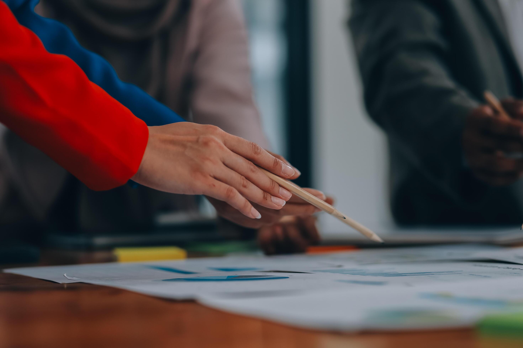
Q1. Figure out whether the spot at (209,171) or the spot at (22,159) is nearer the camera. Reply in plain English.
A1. In the comparison between the spot at (22,159) and the spot at (209,171), the closer to the camera is the spot at (209,171).

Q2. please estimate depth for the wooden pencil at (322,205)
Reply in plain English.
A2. The wooden pencil at (322,205) appears at a camera distance of 70.8 centimeters.

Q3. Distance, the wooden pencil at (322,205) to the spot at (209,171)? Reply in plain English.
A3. The straight-line distance between the wooden pencil at (322,205) and the spot at (209,171) is 11.9 centimeters.

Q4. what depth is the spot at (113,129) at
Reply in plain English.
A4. Along the camera's viewing axis, the spot at (113,129) is 66.1 centimeters out.

